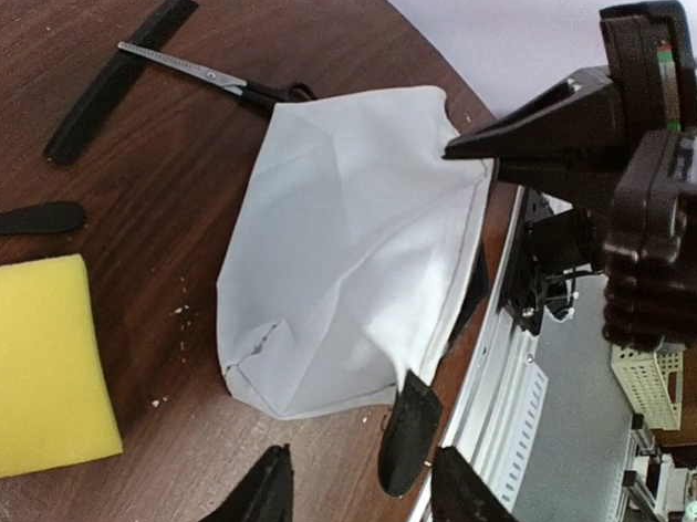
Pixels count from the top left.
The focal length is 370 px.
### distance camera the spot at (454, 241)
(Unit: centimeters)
12.7

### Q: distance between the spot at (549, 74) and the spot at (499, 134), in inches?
16.3

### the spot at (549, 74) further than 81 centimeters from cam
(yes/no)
No.

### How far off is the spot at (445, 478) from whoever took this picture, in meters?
0.075

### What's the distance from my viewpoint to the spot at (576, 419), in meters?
0.379

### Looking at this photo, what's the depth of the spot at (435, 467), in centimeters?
8.6

